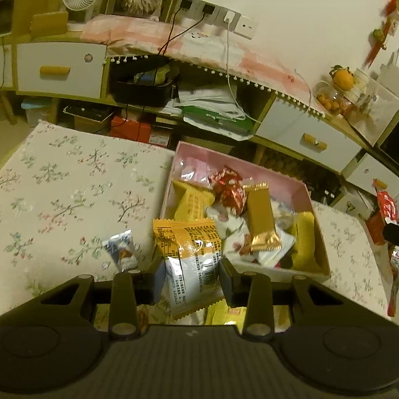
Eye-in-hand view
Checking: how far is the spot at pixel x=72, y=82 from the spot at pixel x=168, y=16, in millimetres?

437 mm

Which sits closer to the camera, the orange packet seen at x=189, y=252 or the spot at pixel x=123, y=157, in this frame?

the orange packet seen at x=189, y=252

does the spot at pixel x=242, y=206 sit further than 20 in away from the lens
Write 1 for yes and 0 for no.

0

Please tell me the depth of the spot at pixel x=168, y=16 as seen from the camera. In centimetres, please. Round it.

66 cm

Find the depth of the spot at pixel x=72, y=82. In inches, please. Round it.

24 in

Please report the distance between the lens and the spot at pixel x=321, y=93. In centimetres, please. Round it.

84 cm

